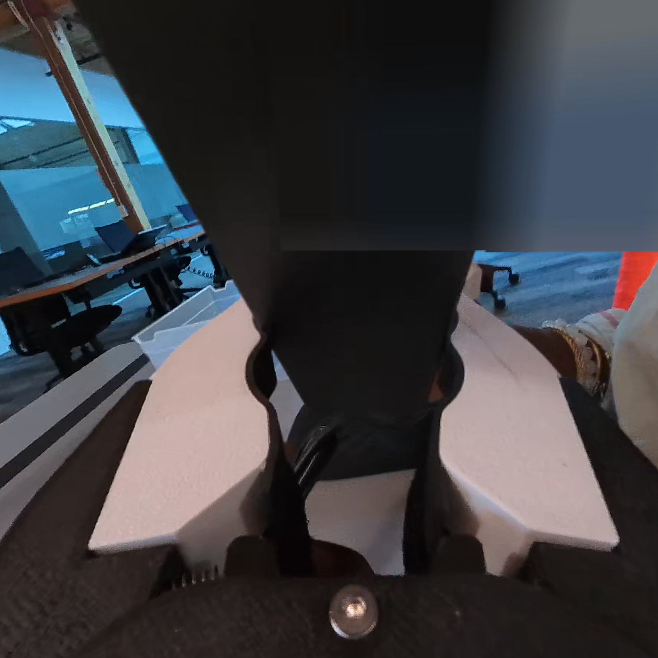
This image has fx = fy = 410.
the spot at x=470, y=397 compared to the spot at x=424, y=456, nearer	the spot at x=470, y=397
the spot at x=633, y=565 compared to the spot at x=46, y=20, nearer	the spot at x=633, y=565
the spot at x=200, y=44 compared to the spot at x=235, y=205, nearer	the spot at x=200, y=44
